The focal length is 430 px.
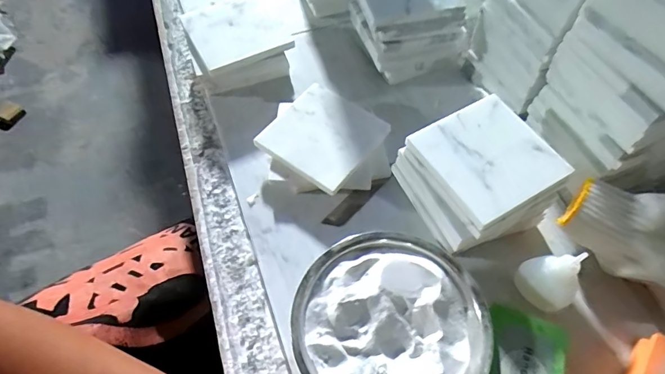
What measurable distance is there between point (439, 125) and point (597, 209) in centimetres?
15.2

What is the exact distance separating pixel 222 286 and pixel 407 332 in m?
0.174

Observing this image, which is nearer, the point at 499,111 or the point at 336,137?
the point at 499,111

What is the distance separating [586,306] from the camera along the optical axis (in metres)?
0.376

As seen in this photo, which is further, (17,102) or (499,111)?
(17,102)

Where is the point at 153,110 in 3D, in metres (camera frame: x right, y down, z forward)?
(-0.537, -0.230, 1.300)

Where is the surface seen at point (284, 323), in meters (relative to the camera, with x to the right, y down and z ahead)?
(-0.041, 0.118, 0.376)

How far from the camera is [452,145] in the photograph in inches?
14.64

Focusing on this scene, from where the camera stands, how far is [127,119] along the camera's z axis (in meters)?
1.310

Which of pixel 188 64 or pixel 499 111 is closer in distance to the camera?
pixel 499 111

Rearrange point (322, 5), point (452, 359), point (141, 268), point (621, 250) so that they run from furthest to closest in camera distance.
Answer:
point (322, 5)
point (141, 268)
point (621, 250)
point (452, 359)

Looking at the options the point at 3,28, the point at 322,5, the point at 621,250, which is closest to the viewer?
the point at 621,250

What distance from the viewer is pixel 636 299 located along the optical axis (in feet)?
1.276

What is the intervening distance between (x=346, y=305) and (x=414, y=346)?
0.206ft

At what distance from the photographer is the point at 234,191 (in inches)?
17.76

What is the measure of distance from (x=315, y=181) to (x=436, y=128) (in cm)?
12.2

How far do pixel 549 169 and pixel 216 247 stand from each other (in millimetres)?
309

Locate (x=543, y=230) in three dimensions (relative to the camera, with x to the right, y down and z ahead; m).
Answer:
(0.202, 0.042, 0.417)

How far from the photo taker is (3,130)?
48.23 inches

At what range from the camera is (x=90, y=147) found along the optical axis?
129.7cm

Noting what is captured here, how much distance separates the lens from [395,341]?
1.151ft

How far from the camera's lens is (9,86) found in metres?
1.271

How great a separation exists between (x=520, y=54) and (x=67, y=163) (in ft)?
4.216
